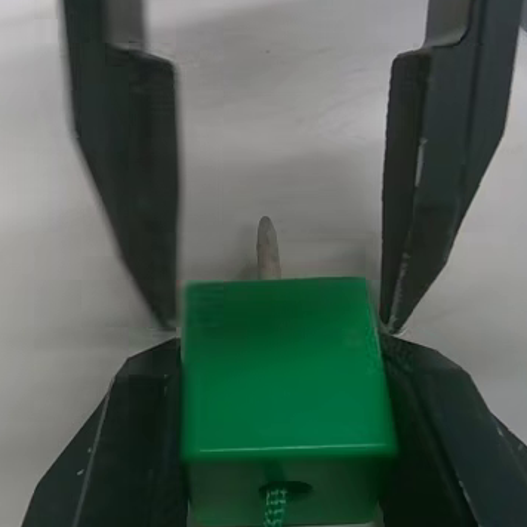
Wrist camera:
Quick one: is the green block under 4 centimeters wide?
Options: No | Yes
Yes
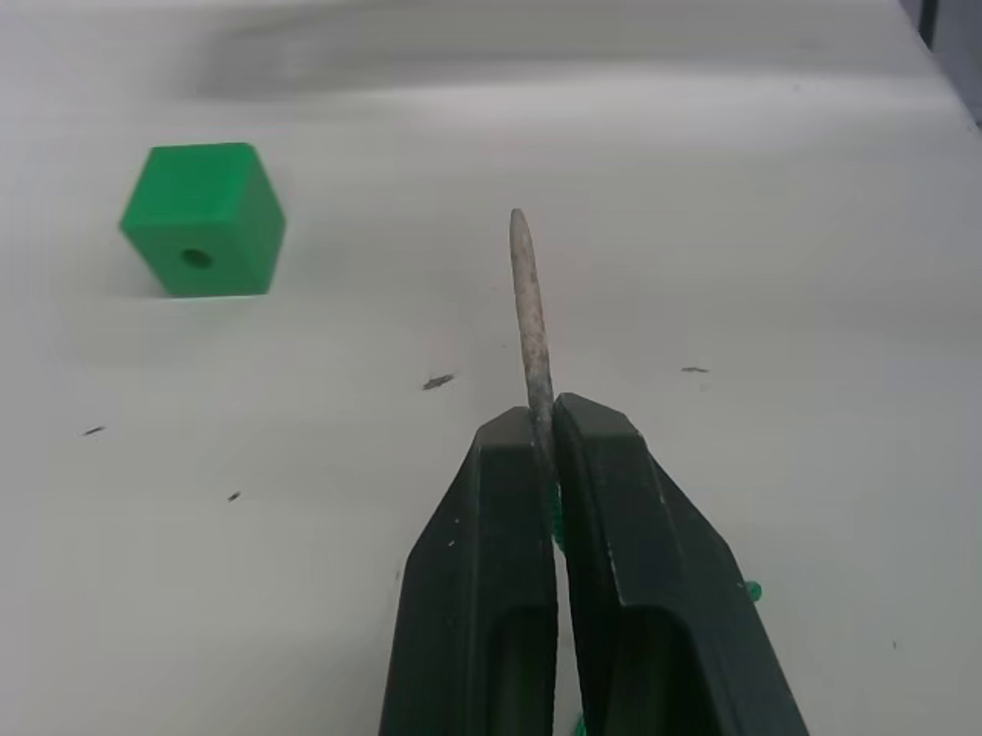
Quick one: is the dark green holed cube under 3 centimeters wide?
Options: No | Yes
No
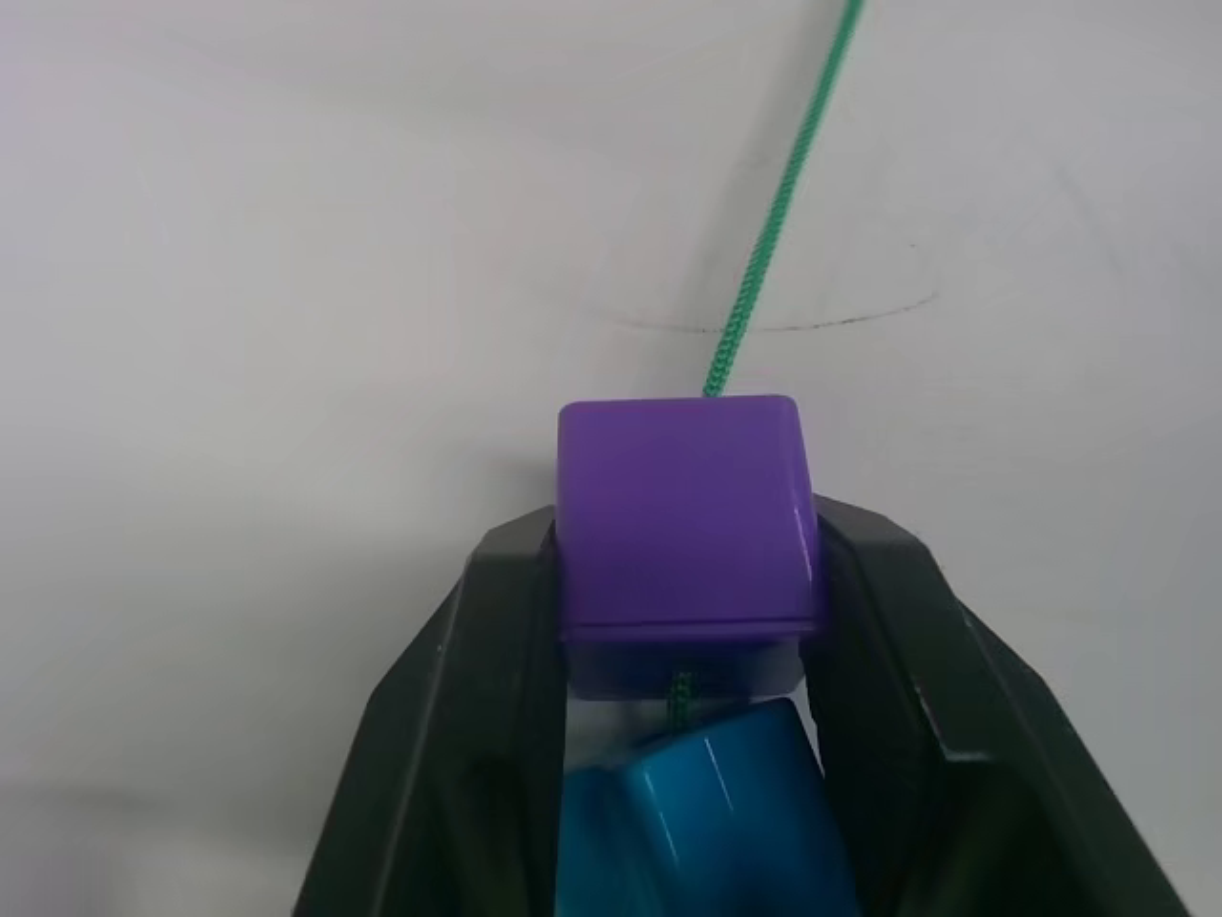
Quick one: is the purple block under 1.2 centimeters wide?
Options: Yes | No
No
